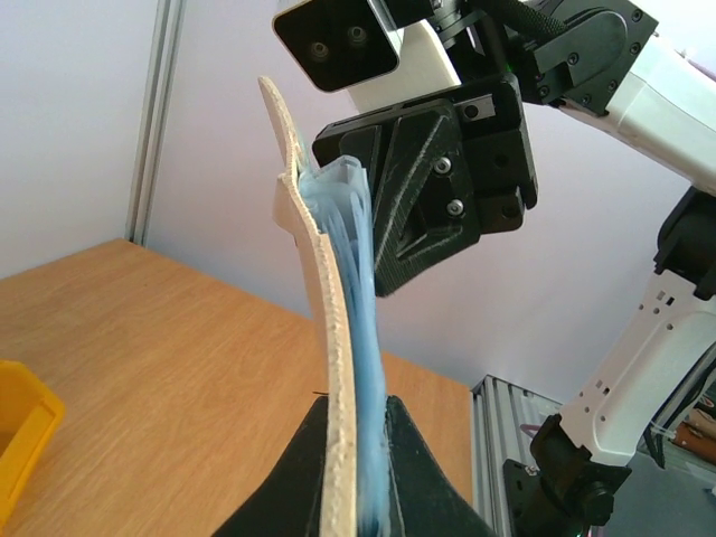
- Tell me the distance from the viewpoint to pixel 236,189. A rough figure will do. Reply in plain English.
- Its depth is about 79 centimetres.
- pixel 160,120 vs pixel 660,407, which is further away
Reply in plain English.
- Pixel 160,120 is further.
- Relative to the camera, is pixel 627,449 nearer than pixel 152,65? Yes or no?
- Yes.
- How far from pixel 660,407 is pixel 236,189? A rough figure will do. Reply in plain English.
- Close to 69 centimetres.
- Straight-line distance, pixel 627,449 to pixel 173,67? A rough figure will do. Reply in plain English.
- Just about 84 centimetres.
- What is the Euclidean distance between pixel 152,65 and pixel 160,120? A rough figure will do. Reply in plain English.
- Approximately 9 centimetres.
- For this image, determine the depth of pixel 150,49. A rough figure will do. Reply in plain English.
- I'd estimate 72 centimetres.
